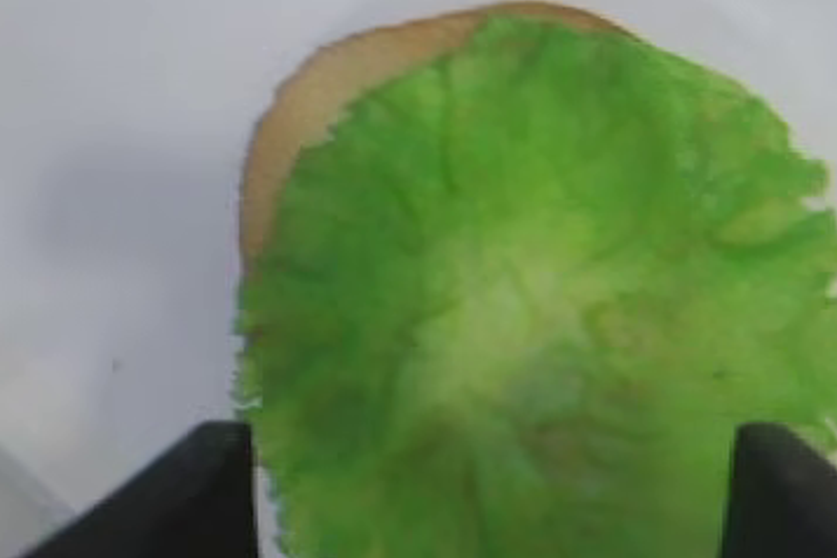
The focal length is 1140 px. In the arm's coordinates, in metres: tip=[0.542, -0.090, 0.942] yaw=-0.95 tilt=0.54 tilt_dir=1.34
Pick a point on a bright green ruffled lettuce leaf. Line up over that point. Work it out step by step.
Bright green ruffled lettuce leaf: pixel (552, 263)
Where the gripper would land: (666, 423)
Error right in the image ≈ -0.020 m
Error up in the image ≈ 0.028 m
Image right, in the arm's axes = (cos(yaw), sin(yaw)) = (cos(-0.95), sin(-0.95)) = (0.582, -0.813)
Image up, in the arm's axes = (-sin(yaw), cos(yaw)) = (0.813, 0.582)
Move = error right · image right + error up · image up = -0.020 · (0.582, -0.813) + 0.028 · (0.813, 0.582) = (0.011, 0.033) m
New position = tip + move = (0.542, -0.090) + (0.011, 0.033) = (0.553, -0.057) m
Length of the move = √(0.011² + 0.033²) = 0.035 m
Lined up to begin with (within 0.02 m)? 0.035 ≥ 0.02, so no
